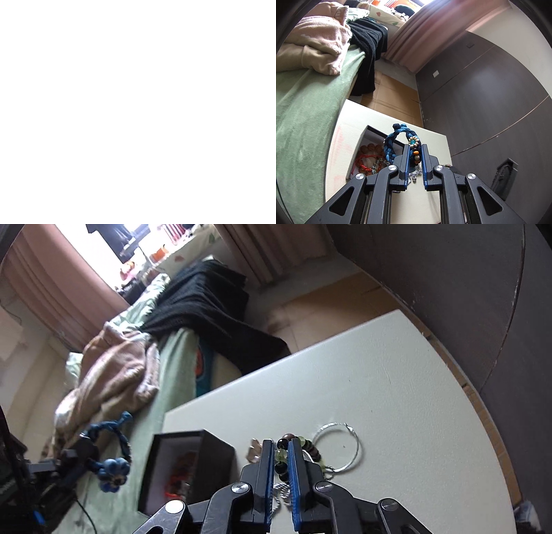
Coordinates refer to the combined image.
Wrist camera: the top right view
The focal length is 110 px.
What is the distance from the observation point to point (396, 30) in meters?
1.00

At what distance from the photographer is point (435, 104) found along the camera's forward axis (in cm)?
109.2

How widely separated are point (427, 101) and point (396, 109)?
40.5 cm

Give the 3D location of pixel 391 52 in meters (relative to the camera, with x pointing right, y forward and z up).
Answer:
(-0.309, 1.203, 0.911)

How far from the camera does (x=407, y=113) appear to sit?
1.08 m

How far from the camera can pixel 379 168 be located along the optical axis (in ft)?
0.69

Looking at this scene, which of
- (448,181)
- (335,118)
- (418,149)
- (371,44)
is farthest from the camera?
(371,44)

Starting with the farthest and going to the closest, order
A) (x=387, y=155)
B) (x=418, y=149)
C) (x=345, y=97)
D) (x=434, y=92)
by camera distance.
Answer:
(x=434, y=92), (x=345, y=97), (x=387, y=155), (x=418, y=149)

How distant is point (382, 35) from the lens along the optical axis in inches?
27.20

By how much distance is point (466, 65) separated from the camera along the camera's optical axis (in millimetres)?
889

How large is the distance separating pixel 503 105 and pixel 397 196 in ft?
2.60

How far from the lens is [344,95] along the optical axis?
0.932ft

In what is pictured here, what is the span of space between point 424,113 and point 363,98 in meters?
0.67

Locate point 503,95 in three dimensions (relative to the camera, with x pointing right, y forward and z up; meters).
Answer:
(0.640, 0.551, 0.176)

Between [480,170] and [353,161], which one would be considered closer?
[353,161]

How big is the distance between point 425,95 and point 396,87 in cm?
36.6

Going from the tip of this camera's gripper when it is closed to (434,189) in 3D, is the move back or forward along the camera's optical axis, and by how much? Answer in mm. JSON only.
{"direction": "back", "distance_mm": 64}

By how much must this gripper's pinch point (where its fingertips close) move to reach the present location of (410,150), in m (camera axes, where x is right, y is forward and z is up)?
(-0.005, -0.015, 0.000)

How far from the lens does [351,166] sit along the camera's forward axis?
16.4 centimetres

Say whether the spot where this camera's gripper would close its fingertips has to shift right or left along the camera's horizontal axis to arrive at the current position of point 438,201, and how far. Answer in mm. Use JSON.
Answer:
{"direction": "right", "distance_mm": 78}

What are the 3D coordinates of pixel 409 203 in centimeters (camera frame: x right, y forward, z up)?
(-1.3, 21.1, -21.7)

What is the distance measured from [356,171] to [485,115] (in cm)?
79.6

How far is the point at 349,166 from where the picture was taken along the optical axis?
171mm

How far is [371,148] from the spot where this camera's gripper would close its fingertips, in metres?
0.13

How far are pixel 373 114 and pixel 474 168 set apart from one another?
699mm

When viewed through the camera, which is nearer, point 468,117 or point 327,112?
point 327,112

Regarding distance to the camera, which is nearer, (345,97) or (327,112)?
(327,112)
